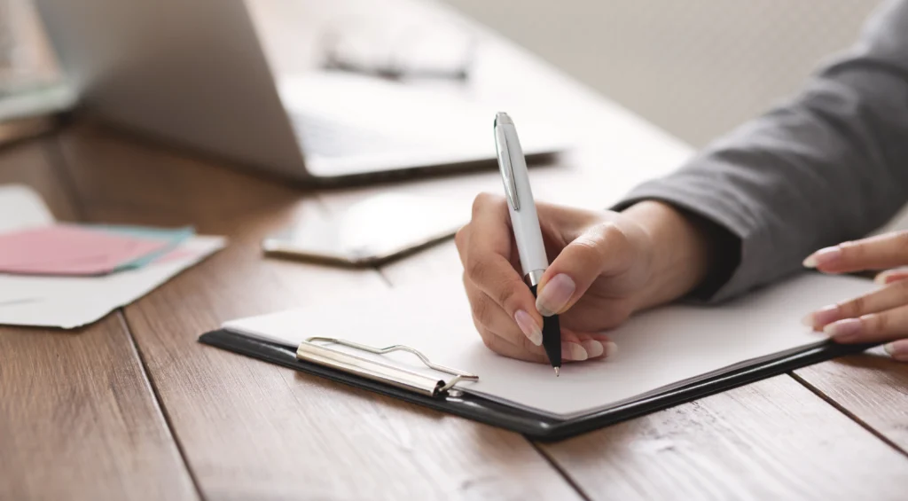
In the real world which is larger: the white pen barrel or the eyeglasses? The eyeglasses.
In the real world which is larger: the pen on table located at [525, 223] or the clipboard? The clipboard.
The pen on table located at [525, 223] width? Give it in mm. 12 millimetres.
